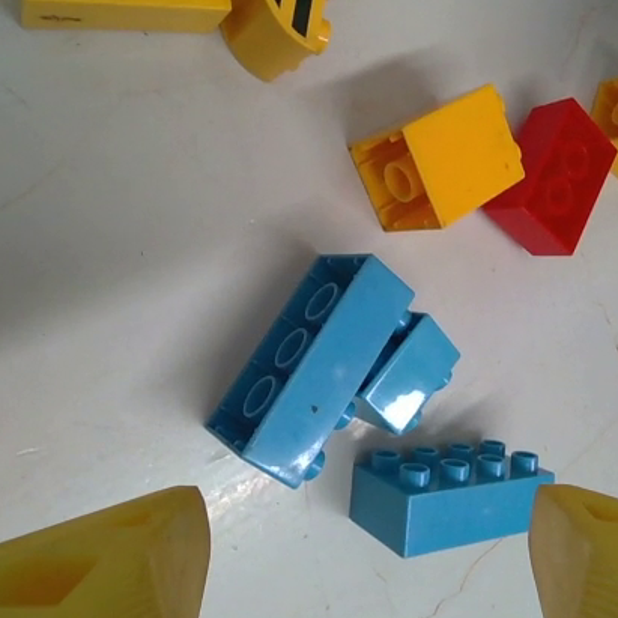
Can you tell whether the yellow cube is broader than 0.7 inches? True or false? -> True.
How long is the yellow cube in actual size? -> About 1.9 inches.
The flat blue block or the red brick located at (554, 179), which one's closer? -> The flat blue block.
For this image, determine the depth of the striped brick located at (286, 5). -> About 5.7 inches.
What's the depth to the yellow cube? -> About 6.7 inches.
